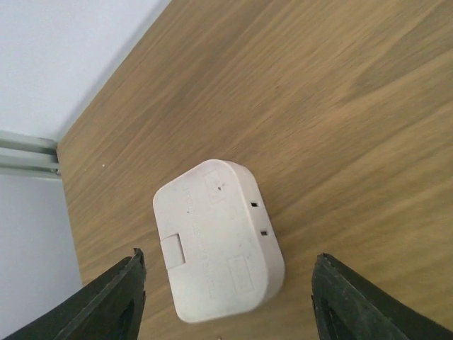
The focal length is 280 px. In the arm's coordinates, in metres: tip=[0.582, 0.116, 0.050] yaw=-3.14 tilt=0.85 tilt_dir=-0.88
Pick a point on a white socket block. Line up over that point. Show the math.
White socket block: pixel (224, 258)
Going straight down, the gripper lands at: (248, 267)
Offset right in the picture ≈ -0.011 m
Offset up in the picture ≈ 0.002 m
Picture right, in the arm's axes = (cos(yaw), sin(yaw)) = (cos(-3.14), sin(-3.14)) = (-1.000, -0.002)
Picture up, in the arm's axes = (-sin(yaw), cos(yaw)) = (0.002, -1.000)
Move = offset right × picture right + offset up × picture up = -0.011 × (-1.000, -0.002) + 0.002 × (0.002, -1.000) = (0.011, -0.002) m
Target = tip + move = (0.582, 0.116) + (0.011, -0.002) = (0.593, 0.114) m
Length of the move = √(0.011² + (-0.002)²) = 0.011 m
Lined up already (within 0.02 m)? 0.011 < 0.02, so yes
